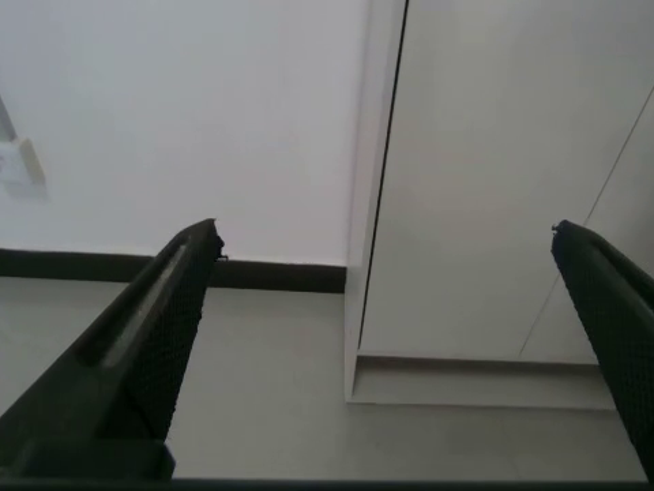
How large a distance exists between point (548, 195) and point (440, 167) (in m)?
0.145

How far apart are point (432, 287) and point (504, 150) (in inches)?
8.48

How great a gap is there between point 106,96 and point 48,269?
419 millimetres

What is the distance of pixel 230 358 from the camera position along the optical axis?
858 mm

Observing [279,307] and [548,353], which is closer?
[548,353]

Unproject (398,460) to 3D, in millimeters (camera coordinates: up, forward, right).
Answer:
(-366, 737, 122)

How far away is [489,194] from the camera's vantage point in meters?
0.519

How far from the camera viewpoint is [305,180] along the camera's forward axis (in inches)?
33.06

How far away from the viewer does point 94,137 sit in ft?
2.604

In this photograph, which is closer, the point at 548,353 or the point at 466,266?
the point at 466,266

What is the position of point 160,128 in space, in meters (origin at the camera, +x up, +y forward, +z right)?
(0.203, 0.784, -0.290)

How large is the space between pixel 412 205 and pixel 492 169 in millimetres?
101

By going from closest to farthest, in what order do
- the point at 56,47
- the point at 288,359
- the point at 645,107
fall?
1. the point at 645,107
2. the point at 56,47
3. the point at 288,359

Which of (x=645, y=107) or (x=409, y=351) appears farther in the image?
(x=409, y=351)

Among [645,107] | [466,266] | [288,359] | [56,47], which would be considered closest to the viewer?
[645,107]

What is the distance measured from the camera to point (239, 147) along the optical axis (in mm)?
802

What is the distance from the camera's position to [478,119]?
463 mm

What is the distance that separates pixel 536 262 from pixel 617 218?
0.113 meters

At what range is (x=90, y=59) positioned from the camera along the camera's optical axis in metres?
0.720

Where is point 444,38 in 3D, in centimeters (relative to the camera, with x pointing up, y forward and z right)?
(19.7, 41.4, 11.2)

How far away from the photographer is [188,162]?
821mm

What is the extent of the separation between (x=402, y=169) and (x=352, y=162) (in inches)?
12.74

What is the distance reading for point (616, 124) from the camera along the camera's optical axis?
0.466 metres
